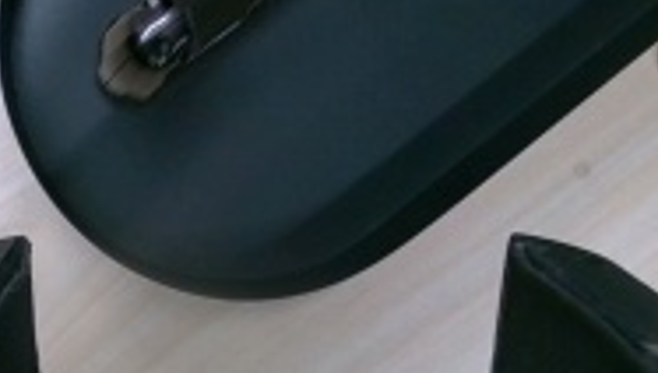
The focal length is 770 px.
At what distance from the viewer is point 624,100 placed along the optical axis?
0.297 metres

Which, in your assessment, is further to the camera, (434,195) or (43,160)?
(434,195)

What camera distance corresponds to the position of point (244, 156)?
257 millimetres

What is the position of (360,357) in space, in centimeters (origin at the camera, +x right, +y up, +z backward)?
(1.0, -6.1, -27.3)

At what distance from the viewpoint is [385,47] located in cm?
26.9

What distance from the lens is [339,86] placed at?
0.871 feet

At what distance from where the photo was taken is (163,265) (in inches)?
9.87

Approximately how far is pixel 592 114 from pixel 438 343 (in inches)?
3.87

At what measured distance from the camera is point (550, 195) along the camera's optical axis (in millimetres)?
291

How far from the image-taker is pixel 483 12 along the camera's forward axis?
10.97 inches

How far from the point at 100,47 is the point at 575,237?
0.181m

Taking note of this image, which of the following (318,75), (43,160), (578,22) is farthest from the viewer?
(578,22)

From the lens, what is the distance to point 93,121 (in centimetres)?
24.2

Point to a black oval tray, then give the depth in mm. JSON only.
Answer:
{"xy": [504, 82], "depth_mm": 281}

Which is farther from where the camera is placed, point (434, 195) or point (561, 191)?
point (561, 191)

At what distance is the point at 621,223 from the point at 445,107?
0.081m

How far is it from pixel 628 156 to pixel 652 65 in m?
0.033

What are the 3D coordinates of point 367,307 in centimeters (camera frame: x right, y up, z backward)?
(1.3, -4.3, -27.3)
